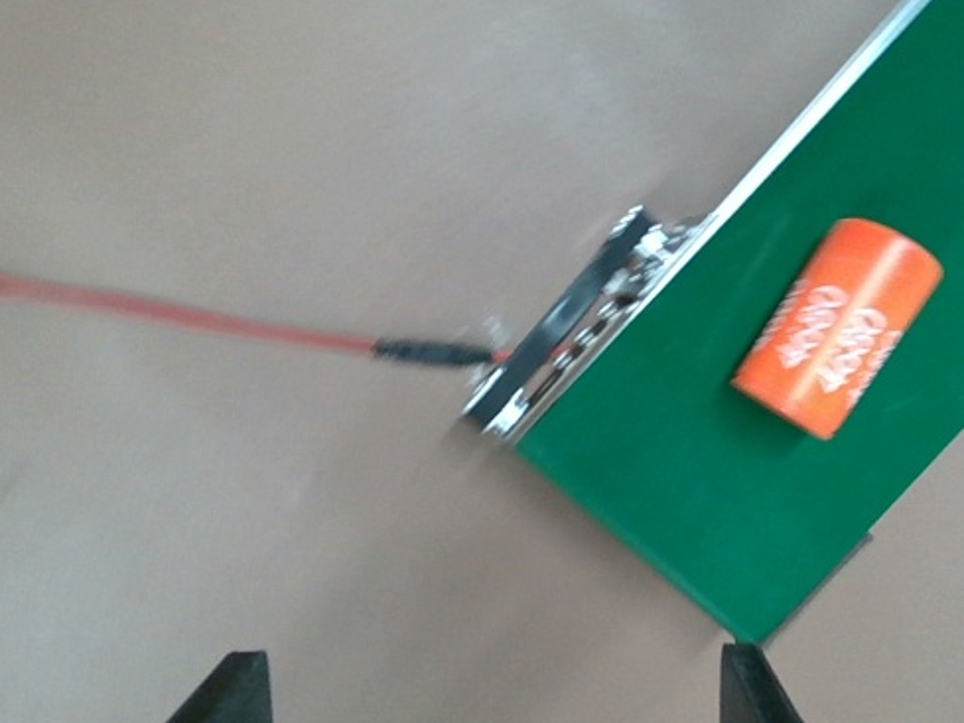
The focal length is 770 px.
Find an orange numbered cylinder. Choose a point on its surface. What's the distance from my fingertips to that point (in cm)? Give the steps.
Where the fingertips would meet: pixel (500, 665), depth ≈ 16.4 cm
Orange numbered cylinder: pixel (836, 329), depth ≈ 31.1 cm
Ahead = object depth - fingertip depth = 31.1 - 16.4 = 14.7 cm
Right of the fingertips ≈ 12.8 cm
Down from the fingertips ≈ -8.2 cm
Straight-line distance = sqrt(ahead^2 + right^2 + down^2) = sqrt(14.7^2 + 12.8^2 + (-8.2)^2) = 21.1 cm
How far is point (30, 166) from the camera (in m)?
0.357
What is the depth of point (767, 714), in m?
0.121
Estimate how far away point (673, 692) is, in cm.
43.0
